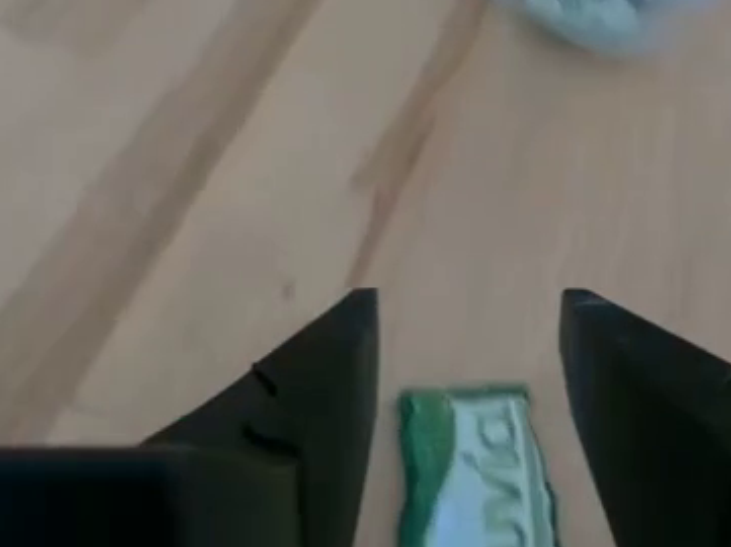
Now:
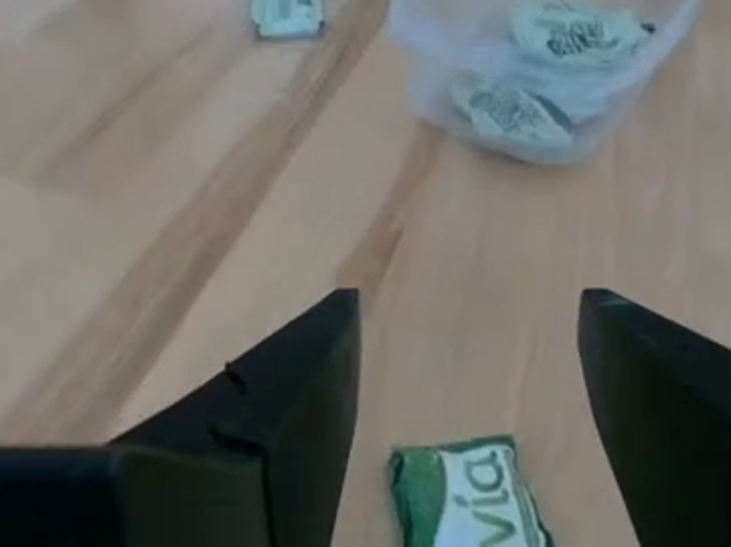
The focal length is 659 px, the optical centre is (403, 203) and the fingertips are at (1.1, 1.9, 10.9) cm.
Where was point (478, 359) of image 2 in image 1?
[502, 292]
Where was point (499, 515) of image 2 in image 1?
[506, 479]
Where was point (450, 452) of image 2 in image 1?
[462, 403]
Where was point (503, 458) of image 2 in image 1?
[516, 414]
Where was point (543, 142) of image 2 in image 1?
[606, 27]
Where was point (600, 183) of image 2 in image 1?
[663, 82]
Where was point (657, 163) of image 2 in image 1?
out of view
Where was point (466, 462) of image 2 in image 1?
[478, 417]
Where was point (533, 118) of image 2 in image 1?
out of view
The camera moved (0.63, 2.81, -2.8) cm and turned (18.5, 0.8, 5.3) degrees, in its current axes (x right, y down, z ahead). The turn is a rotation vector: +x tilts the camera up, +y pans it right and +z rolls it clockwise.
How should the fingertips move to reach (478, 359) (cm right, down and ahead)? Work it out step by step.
In image 1: (502, 292)
Lens distortion: small
Corrected for the turn = (502, 292) rotated by (-18.5, -0.8, -5.3) degrees = (521, 516)
Shift in y = 516 - 359 = 157 px
Pixels from centre = 516 - 203 = 313 px
Depth = (focal length * move down - pixels from centre * move ahead) / shift = (659 * 2.81 - 313 * (-2.8)) / 157 = (1851.79 - (-876.4)) / 157 = 2728.19 / 157 = 17.4 cm
Right of the camera = (x - centre x) * depth / focal length = (478 - 403) * 17.4 / 659 = 2.0 cm
Down from the camera = (y - centre y) * depth / focal length = (359 - 203) * 17.4 / 659 = 4.1 cm
Offset = (right, down, depth) - fingertips = (2.0, 4.1, 17.4) - (1.1, 1.9, 10.9) = (0.9, 2.2, 6.5) cm
Is that point where the fingertips would close? no
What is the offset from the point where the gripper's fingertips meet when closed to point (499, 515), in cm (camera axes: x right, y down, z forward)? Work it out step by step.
In image 1: (506, 479)
Lens distortion: small
Corrected for the turn = (506, 479) rotated by (-18.5, -0.8, -5.3) degrees = (560, 765)
Shift in y = 765 - 515 = 250 px
Pixels from centre = 765 - 203 = 562 px
Depth = (focal length * move down - pixels from centre * move ahead) / shift = (659 * 2.81 - 562 * (-2.8)) / 250 = (1851.79 - (-1573.6)) / 250 = 3425.39 / 250 = 13.7 cm
Right of the camera = (x - centre x) * depth / focal length = (499 - 403) * 13.7 / 659 = 2.0 cm
Down from the camera = (y - centre y) * depth / focal length = (515 - 203) * 13.7 / 659 = 6.5 cm
Offset = (right, down, depth) - fingertips = (2.0, 6.5, 13.7) - (1.1, 1.9, 10.9) = (0.9, 4.6, 2.8) cm
Is that point where the fingertips would close? no
